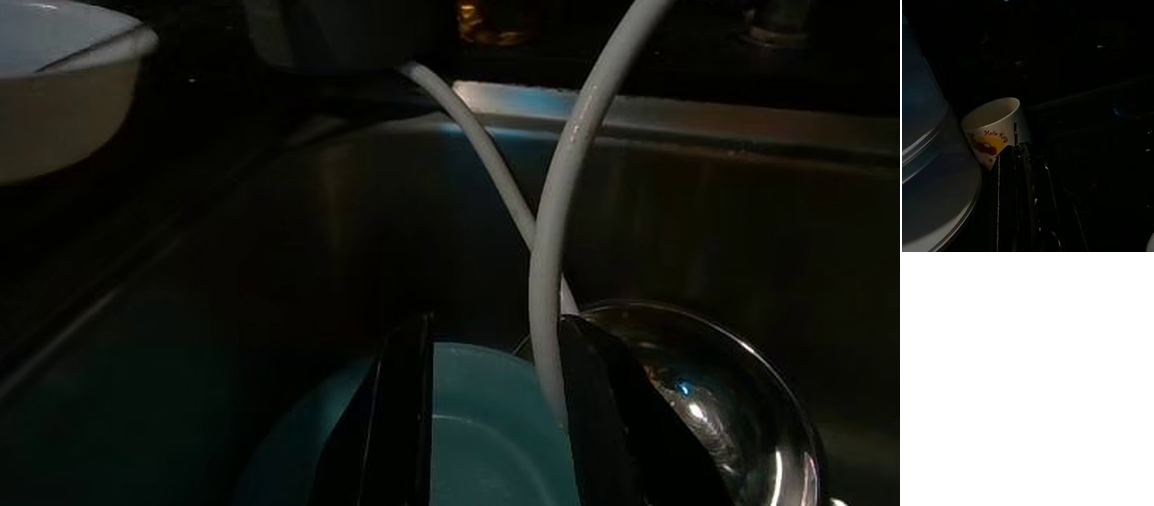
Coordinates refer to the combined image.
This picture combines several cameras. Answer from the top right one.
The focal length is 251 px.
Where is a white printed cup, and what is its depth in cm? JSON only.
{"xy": [992, 125], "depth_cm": 31.4}
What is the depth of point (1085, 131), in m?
0.377
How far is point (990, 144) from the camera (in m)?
0.325
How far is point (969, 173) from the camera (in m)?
0.340
